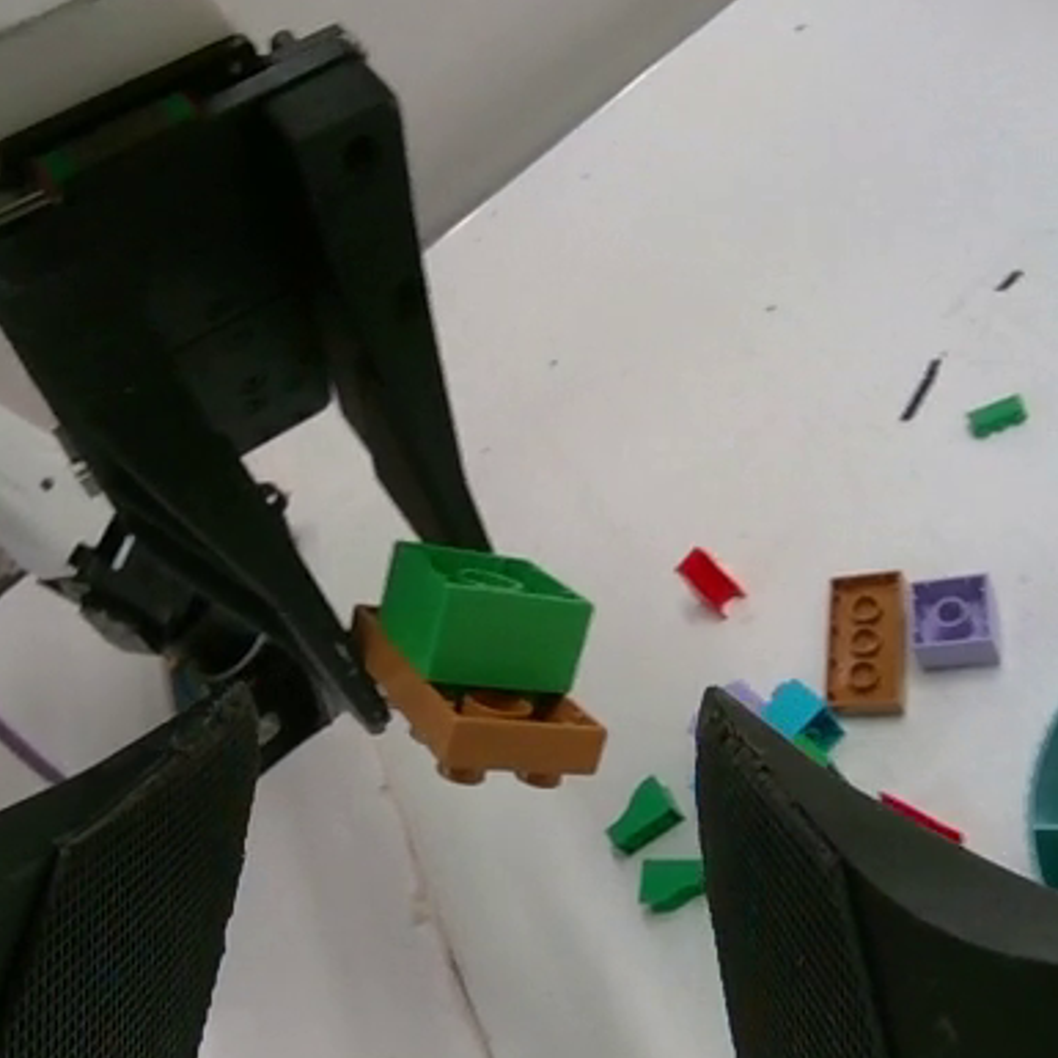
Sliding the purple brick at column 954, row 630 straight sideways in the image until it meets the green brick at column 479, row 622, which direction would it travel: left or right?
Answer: left
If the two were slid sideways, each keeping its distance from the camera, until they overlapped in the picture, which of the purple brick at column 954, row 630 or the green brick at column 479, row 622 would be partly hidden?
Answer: the purple brick
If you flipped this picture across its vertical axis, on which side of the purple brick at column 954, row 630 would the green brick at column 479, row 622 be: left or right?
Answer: right
